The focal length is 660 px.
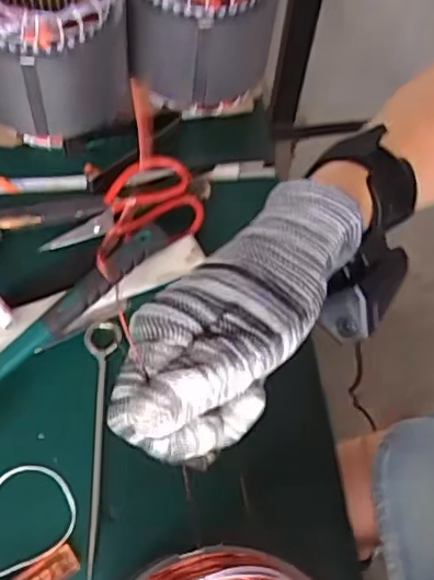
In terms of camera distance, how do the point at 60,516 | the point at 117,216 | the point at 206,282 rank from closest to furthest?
the point at 206,282 → the point at 60,516 → the point at 117,216

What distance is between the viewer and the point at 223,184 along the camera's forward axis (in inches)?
27.33

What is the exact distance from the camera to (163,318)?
258 mm

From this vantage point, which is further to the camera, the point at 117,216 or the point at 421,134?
the point at 117,216

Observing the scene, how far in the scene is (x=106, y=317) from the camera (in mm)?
603

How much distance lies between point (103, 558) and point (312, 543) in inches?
27.59

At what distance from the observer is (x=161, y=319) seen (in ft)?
0.847

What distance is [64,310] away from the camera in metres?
0.574

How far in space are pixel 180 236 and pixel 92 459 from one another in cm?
22.2

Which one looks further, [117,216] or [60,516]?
[117,216]

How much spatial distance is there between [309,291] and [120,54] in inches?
18.19

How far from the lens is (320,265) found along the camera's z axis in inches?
10.99

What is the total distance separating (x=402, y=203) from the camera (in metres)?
0.336

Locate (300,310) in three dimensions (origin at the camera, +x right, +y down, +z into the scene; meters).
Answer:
(0.033, 0.009, 0.270)

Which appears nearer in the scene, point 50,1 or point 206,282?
point 206,282

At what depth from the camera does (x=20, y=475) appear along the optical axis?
52.7 centimetres

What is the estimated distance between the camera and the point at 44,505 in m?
0.518

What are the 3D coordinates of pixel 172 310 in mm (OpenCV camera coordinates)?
(-18, 8, 259)

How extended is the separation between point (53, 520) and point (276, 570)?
0.742ft

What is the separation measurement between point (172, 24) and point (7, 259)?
26.7 cm

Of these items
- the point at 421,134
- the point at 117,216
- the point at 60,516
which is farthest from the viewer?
the point at 117,216

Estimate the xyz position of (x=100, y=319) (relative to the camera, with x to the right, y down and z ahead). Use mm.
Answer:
(-108, 28, 599)

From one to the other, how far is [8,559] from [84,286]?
0.235 meters
